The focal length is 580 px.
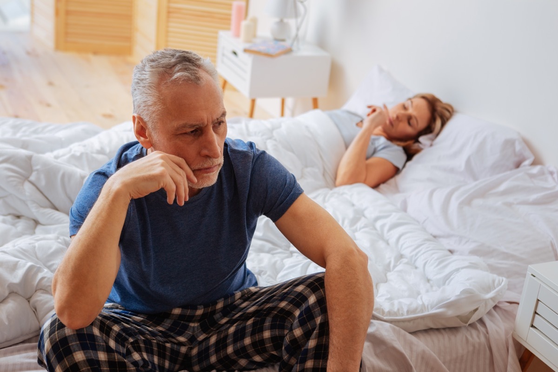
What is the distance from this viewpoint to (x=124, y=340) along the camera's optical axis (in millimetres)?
1179

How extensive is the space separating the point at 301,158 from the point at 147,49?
2.70 meters

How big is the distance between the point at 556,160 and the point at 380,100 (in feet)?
2.80

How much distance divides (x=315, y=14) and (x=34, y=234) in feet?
7.67

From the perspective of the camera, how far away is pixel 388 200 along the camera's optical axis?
2.04 meters

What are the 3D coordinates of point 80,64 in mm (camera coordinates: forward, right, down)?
(4629, -1586, -972)

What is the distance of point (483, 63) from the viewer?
2275mm

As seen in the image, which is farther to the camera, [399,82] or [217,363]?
[399,82]

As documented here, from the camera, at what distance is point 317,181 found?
2217 millimetres

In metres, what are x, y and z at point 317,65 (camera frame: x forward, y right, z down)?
(3.21, 0.22, -0.67)

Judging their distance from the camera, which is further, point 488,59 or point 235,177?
point 488,59

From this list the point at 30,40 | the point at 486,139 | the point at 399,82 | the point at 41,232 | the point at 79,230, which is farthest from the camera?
the point at 30,40

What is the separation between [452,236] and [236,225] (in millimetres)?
844

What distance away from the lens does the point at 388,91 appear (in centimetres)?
263

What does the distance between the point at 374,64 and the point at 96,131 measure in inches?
55.7

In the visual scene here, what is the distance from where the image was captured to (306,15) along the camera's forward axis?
357 centimetres

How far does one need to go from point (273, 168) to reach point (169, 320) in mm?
416

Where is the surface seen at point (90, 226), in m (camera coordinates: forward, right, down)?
(1.10, -0.36, 0.08)

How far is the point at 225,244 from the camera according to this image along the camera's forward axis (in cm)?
131

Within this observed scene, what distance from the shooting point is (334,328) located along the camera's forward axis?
1.18 meters

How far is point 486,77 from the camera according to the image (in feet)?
7.41

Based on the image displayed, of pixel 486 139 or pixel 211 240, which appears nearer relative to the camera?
pixel 211 240

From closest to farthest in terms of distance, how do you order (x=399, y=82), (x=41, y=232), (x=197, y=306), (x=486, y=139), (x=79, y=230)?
(x=79, y=230) → (x=197, y=306) → (x=41, y=232) → (x=486, y=139) → (x=399, y=82)
